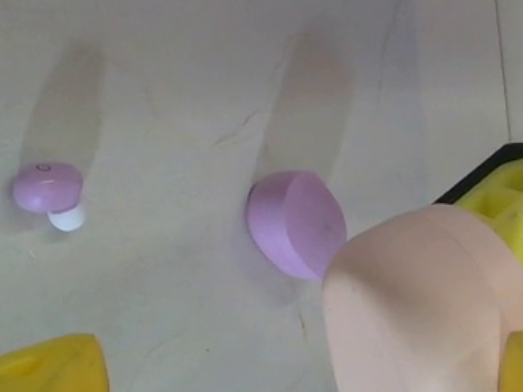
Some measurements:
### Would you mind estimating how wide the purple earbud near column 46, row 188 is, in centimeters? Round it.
Around 2 cm, I'd say.

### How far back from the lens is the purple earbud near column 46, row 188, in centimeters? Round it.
It's roughly 19 cm from the lens.

